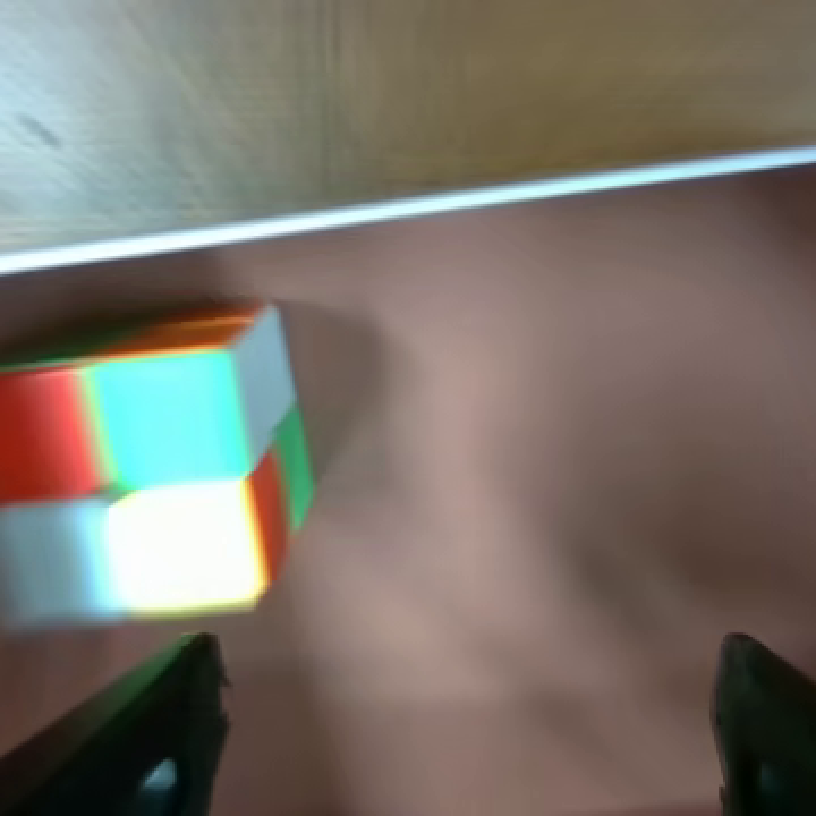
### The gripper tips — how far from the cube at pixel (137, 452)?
7.4 centimeters

